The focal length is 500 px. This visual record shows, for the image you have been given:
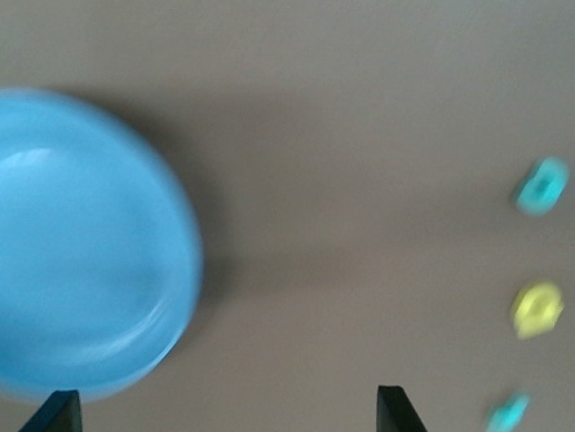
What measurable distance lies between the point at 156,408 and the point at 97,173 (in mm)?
174

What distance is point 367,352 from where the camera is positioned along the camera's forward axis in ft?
1.120

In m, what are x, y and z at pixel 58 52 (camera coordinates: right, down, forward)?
(-0.130, -0.093, 0.277)

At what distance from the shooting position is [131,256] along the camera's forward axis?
30.9 cm

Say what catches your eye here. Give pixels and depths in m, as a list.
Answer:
- blue plate [34,242]: 0.306 m

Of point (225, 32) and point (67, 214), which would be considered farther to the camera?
point (67, 214)

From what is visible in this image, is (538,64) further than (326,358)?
No

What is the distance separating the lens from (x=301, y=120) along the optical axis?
29.2 centimetres

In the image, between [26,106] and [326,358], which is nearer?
[26,106]

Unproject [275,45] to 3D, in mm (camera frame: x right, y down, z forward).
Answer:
(-7, -95, 278)

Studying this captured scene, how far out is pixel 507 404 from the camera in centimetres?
35.6

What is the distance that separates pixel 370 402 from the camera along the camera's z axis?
0.354 m

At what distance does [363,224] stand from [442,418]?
0.519 feet

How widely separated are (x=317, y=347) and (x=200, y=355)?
0.079 m

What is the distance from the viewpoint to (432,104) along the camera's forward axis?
0.953ft

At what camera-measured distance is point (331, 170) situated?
0.989 feet

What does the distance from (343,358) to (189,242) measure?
0.135m

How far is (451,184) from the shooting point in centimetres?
30.6
